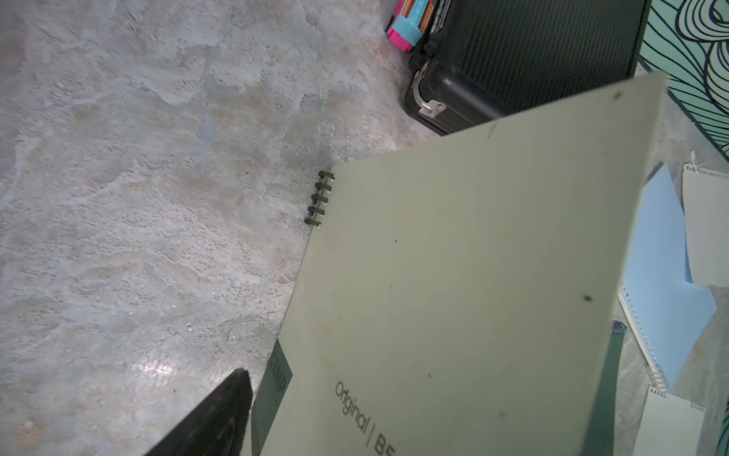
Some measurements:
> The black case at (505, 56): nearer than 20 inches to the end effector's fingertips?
Yes
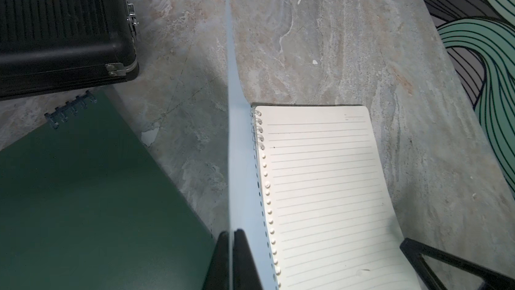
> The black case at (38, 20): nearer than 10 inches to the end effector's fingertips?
Yes
